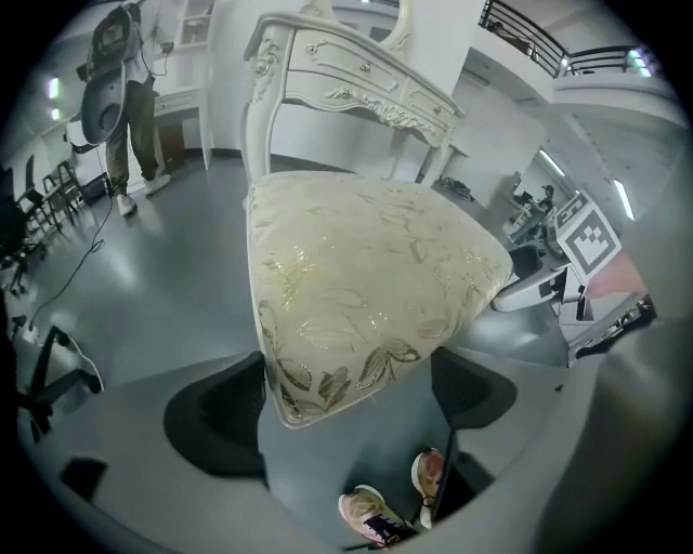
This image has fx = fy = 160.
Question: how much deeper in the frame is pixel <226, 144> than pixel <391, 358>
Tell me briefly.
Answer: Looks like 120.0 cm.

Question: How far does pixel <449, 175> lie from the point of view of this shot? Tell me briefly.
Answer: It's about 287.6 cm away.

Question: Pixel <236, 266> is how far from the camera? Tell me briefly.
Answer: About 59.7 cm.

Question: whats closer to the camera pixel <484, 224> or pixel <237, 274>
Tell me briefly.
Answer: I'd say pixel <237, 274>.

